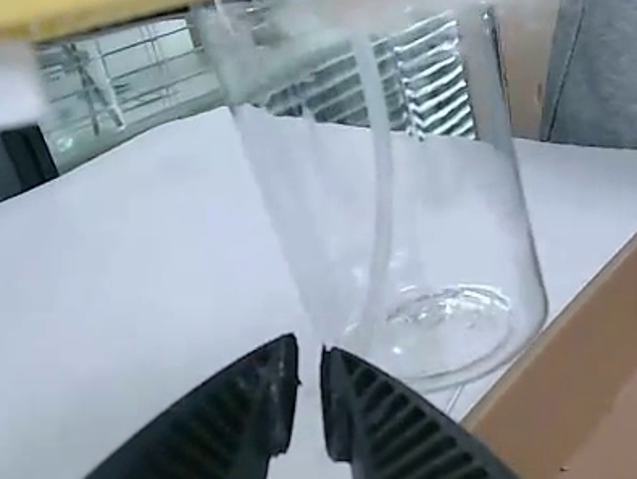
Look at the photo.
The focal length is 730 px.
What's the z-distance of pixel (620, 294) from the camera? Answer in a sentence.
Answer: Pixel (620, 294) appears at a camera distance of 10.4 inches.
More than 9 inches between the camera and pixel (558, 186)? True or false?
Answer: true
hey which is further back, pixel (157, 476) or pixel (213, 324)
Answer in a sentence.
Answer: Depth comparison of pixel (157, 476) and pixel (213, 324): the farther is pixel (213, 324).
